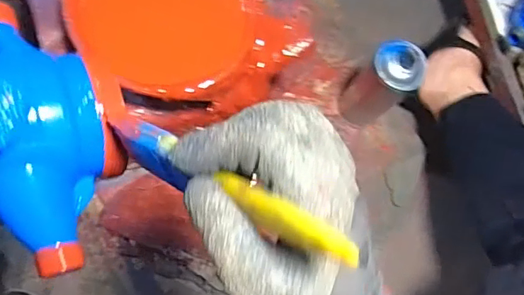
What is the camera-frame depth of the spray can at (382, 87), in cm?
68.1
